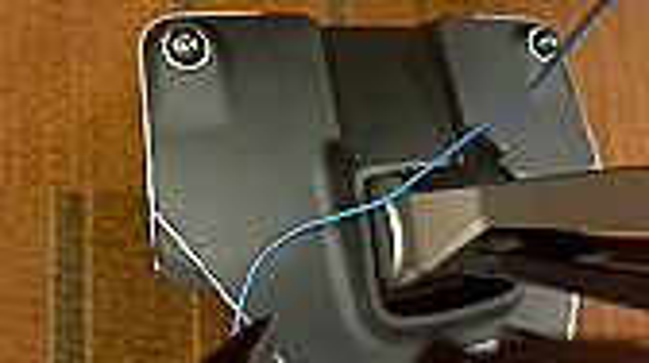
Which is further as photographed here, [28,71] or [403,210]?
[28,71]

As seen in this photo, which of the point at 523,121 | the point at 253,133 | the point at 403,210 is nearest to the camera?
the point at 403,210

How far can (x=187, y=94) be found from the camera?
0.406 meters

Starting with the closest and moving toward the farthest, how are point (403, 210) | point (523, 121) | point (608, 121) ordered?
point (403, 210)
point (523, 121)
point (608, 121)

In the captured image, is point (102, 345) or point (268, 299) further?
point (102, 345)

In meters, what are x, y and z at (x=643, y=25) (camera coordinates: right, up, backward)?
(0.950, 0.467, -1.040)

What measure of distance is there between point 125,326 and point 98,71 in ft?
1.543

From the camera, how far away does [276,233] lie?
39.1 cm

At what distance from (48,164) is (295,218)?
51.7cm

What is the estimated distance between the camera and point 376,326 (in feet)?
1.277

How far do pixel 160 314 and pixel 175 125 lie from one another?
0.408 m

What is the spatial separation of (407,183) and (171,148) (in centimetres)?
26.0

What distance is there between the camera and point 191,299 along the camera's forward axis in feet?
2.141

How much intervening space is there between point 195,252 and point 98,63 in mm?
496

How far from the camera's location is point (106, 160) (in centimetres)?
64.4

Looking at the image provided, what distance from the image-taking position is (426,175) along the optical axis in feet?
1.197

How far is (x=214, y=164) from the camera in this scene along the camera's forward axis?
0.398 meters

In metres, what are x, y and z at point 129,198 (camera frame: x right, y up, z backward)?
(-0.358, -0.032, -0.644)

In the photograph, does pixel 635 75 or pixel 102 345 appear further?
pixel 635 75

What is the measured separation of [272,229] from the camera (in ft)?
1.287

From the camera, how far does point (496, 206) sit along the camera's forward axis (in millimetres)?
250

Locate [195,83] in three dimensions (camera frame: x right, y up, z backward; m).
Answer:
(-0.151, 0.116, -0.410)

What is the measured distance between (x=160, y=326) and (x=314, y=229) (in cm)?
42.6
